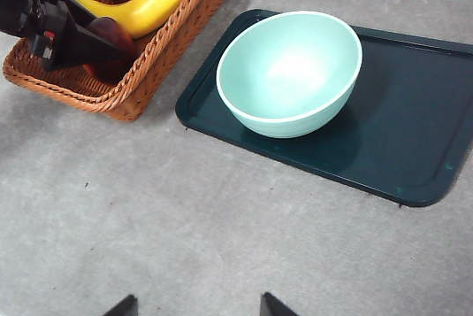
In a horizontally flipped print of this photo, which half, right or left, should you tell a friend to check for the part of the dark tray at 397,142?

left

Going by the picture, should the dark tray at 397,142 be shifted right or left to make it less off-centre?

left

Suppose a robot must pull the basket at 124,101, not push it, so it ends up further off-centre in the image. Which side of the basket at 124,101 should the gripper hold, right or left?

left

